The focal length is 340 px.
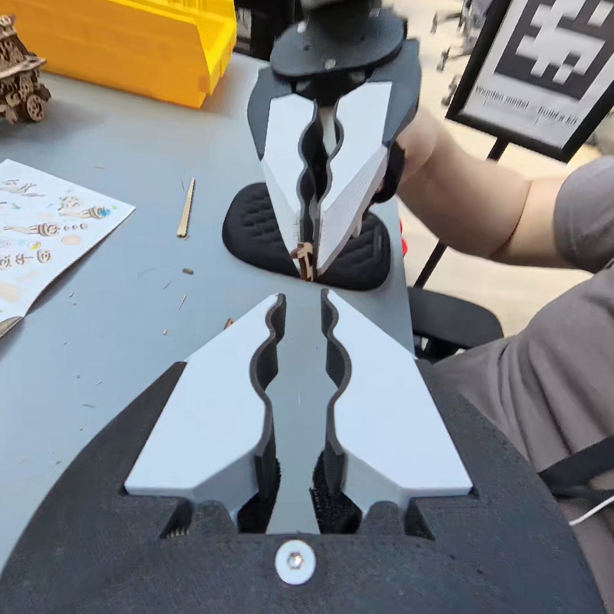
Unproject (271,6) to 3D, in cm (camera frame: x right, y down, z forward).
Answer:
(-19.0, -157.3, 189.9)

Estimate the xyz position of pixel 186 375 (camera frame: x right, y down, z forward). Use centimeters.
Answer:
(-3.2, 1.9, 8.9)

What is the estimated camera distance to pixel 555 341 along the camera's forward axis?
11.64 inches

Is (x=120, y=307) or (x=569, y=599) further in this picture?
(x=120, y=307)

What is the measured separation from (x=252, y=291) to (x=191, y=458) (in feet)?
0.880

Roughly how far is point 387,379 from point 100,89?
0.579 m

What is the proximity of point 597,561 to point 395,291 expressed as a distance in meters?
0.258

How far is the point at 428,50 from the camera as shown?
342.8 centimetres

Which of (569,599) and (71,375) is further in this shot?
(71,375)

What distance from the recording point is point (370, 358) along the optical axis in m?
0.095

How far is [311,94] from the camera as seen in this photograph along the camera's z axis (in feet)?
0.635

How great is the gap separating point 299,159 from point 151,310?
197 millimetres

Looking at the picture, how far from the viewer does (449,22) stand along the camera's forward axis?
4064 mm

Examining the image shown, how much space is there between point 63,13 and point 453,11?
17.759ft

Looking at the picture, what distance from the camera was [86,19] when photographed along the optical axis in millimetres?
416

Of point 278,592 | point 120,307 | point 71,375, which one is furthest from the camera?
point 120,307

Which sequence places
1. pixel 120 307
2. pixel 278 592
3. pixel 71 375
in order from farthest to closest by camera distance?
pixel 120 307 → pixel 71 375 → pixel 278 592

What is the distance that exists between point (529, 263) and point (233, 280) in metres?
0.339

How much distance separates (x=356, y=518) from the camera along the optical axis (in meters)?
0.227

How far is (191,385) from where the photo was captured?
0.086 meters

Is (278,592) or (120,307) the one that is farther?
(120,307)

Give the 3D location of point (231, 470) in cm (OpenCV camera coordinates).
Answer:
(-1.5, 3.3, 6.5)

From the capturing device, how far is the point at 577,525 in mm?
222
